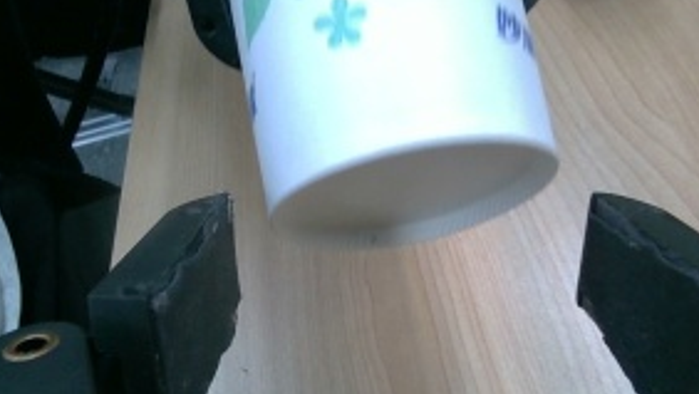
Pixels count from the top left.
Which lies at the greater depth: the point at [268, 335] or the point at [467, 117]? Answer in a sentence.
The point at [268, 335] is the farther one.
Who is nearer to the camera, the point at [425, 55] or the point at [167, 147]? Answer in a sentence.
The point at [425, 55] is closest.
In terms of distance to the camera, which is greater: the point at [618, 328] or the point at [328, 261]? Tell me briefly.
Looks like the point at [328, 261].
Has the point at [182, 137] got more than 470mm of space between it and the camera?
No
